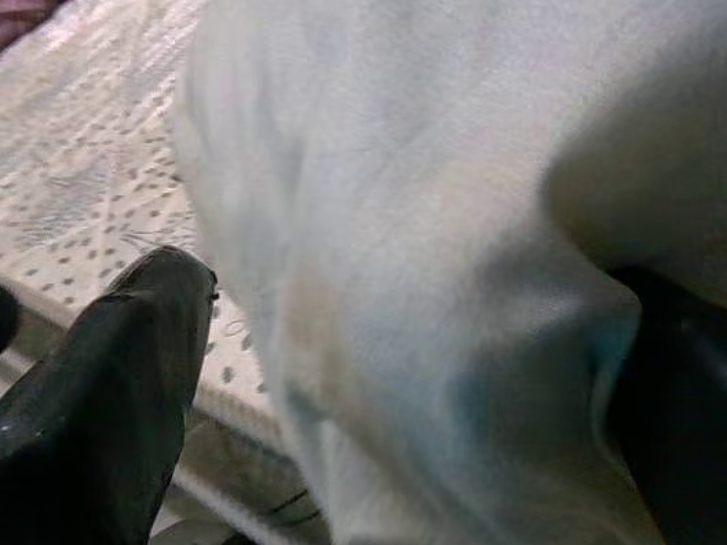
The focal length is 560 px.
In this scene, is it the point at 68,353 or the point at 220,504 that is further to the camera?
the point at 220,504

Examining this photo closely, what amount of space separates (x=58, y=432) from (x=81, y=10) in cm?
94.0

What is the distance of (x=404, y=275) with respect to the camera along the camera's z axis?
0.072m

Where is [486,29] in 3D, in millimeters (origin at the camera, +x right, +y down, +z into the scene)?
(17, -34, 78)

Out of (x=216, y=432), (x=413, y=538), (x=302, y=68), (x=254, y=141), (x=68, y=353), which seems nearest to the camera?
(x=68, y=353)

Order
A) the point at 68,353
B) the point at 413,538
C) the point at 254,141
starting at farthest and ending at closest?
1. the point at 254,141
2. the point at 413,538
3. the point at 68,353

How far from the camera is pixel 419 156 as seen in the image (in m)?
0.079

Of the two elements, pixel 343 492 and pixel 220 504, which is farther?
pixel 220 504

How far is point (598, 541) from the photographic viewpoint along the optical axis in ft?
0.274

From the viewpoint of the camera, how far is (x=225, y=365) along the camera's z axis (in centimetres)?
25.6

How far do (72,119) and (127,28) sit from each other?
0.211 meters

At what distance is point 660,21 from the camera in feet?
0.206

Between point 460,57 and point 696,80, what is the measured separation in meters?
0.030

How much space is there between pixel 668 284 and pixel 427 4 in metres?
0.054

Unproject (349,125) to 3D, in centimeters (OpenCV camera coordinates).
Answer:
(-0.2, -2.4, 9.0)

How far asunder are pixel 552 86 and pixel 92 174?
434 millimetres

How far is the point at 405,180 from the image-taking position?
7.9 cm

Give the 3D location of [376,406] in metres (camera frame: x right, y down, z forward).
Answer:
(0.002, 0.020, 0.085)

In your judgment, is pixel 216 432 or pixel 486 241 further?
pixel 216 432

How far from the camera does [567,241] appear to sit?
2.65 inches

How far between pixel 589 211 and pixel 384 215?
2.6 centimetres

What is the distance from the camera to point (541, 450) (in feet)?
0.243

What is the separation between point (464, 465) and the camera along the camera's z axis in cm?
7.5
